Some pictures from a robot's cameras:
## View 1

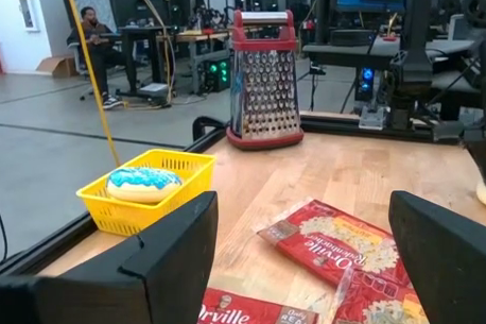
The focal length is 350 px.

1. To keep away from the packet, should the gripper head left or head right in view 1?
Left.
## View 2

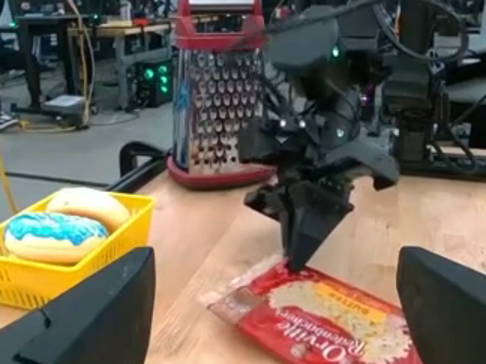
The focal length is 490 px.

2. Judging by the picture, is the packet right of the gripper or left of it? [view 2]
Right.
